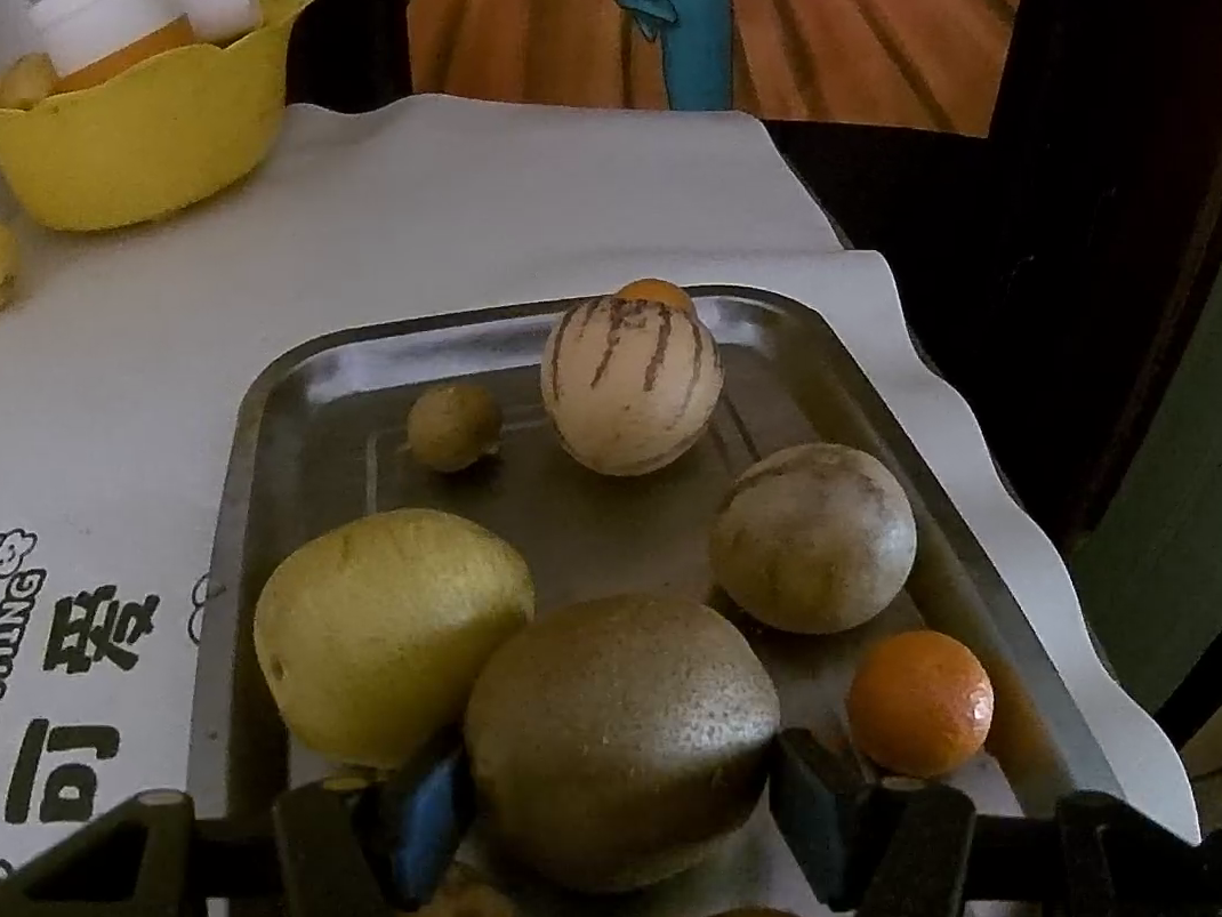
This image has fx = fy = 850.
Question: The metal tray at <251, 481> to the white cloth at <79, 391>, how far (inches)? Tell me briefly.
Answer: Close to 5.0 inches.

Question: Let's figure out how wide the small olive-brown fruit at <452, 426> is. (Unit: inches) Answer in a sentence.
Answer: I'd say 1.1 inches.

Question: Straight-line distance, the small olive-brown fruit at <452, 426> to the white-lidded jar at <101, 19> (inches)? Tell me briefly.
Answer: Somewhere around 12.4 inches.

Question: Looking at this photo, is the big yellow fruit at <386, 625> or the striped cream melon at <630, 384> farther from where the picture was taken? Answer in a sentence.
Answer: The striped cream melon is the farther one.

Question: Using depth, how far is the yellow bowl at <125, 135> from the large brown-green fruit at <621, 740> (inches)? Tell me briefly.
Answer: Roughly 15.0 inches in a straight line.

Question: For the white cloth at <79, 391> and the large brown-green fruit at <621, 740>, whose distance to the camera is larger? Tell me briefly.
Answer: the white cloth

